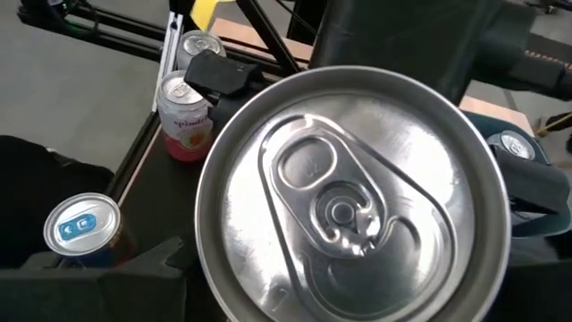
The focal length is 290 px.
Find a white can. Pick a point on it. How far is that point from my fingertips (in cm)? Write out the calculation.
Where the fingertips would meet: at (316, 212), depth ≈ 10.9 cm
White can: at (181, 104), depth ≈ 32.7 cm
Forward = object depth - fingertip depth = 32.7 - 10.9 = 21.8 cm
Right of the fingertips ≈ -13.1 cm
Down from the fingertips ≈ -8.4 cm
Distance = sqrt(forward^2 + right^2 + down^2) = sqrt(21.8^2 + (-13.1)^2 + (-8.4)^2) = 26.8 cm
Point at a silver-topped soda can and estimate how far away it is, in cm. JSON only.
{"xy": [88, 236], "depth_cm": 22.4}
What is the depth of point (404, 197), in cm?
6.9
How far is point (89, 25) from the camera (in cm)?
50.8
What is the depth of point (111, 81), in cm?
147.1
